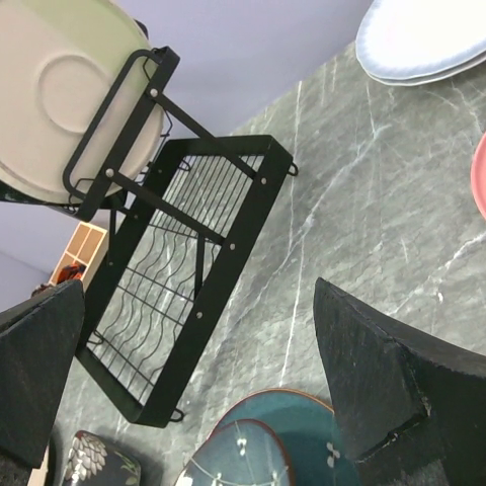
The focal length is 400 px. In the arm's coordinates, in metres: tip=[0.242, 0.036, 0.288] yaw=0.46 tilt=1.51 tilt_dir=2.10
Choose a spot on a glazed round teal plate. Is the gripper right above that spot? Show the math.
Glazed round teal plate: pixel (300, 419)
Going straight down, the gripper lands at: (454, 410)
Offset right in the image: about -0.129 m
Offset up in the image: about 0.006 m, after correcting for the viewing angle (in raw pixels, the point is below the landing spot)
Image right, in the arm's axes = (cos(yaw), sin(yaw)) = (cos(0.46), sin(0.46)) = (0.896, 0.444)
Image up, in the arm's axes = (-sin(yaw), cos(yaw)) = (-0.444, 0.896)
Move = offset right * image right + offset up * image up = -0.129 * (0.896, 0.444) + 0.006 * (-0.444, 0.896) = (-0.118, -0.052) m
New position = tip + move = (0.242, 0.036) + (-0.118, -0.052) = (0.124, -0.016) m
Distance to move = sqrt((-0.118)^2 + (-0.052)^2) = 0.129 m
Lined up (within 0.02 m)? 0.129 >= 0.02, so no
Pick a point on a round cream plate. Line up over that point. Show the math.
Round cream plate: pixel (32, 66)
Going straight down, the gripper lands at: (454, 410)
Offset right in the image: about -0.157 m
Offset up in the image: about 0.257 m
Image right, in the arm's axes = (cos(yaw), sin(yaw)) = (cos(0.46), sin(0.46)) = (0.896, 0.444)
Image up, in the arm's axes = (-sin(yaw), cos(yaw)) = (-0.444, 0.896)
Move = offset right * image right + offset up * image up = -0.157 * (0.896, 0.444) + 0.257 * (-0.444, 0.896) = (-0.255, 0.161) m
New position = tip + move = (0.242, 0.036) + (-0.255, 0.161) = (-0.013, 0.197) m
Distance to move = sqrt((-0.255)^2 + 0.161^2) = 0.302 m
Lined up to begin with (within 0.02 m)? 0.302 >= 0.02, so no
